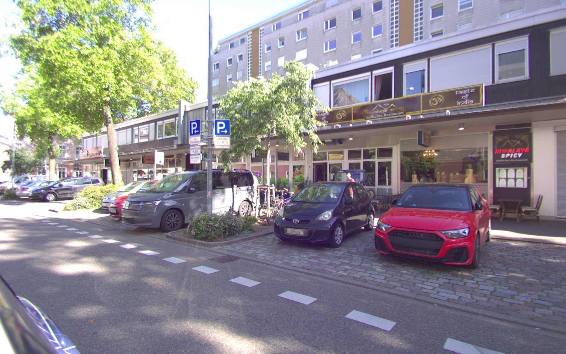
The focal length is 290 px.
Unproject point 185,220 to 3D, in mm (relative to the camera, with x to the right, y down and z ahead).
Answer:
(-2522, 1168, 7971)

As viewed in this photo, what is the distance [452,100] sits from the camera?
33.6 ft

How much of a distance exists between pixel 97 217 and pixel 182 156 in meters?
11.8

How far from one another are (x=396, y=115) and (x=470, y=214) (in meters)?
6.96

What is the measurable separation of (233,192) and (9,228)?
7.29 m

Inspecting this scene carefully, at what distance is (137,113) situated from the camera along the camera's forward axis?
171 ft

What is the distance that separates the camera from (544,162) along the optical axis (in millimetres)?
10189

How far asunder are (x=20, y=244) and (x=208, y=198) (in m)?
4.88

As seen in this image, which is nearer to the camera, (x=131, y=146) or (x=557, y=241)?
(x=557, y=241)

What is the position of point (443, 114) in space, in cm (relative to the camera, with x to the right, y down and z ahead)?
(680, -247, 1215)

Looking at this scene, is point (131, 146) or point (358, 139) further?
point (131, 146)

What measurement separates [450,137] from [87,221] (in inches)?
589

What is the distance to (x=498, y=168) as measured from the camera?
1096 cm

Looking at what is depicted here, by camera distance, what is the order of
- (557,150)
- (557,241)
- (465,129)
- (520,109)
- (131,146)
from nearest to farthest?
1. (557,241)
2. (520,109)
3. (557,150)
4. (465,129)
5. (131,146)

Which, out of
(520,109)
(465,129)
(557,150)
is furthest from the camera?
(465,129)

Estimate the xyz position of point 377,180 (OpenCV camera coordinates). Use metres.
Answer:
(4.67, 0.19, 13.89)

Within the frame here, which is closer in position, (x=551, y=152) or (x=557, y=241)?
(x=557, y=241)

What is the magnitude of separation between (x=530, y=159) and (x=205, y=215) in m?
11.5

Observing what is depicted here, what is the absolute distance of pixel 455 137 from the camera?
1191cm

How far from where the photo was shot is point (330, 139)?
49.2 feet

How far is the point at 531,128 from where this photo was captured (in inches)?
411

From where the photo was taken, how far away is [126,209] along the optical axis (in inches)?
354

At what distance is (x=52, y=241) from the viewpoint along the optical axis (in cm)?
751
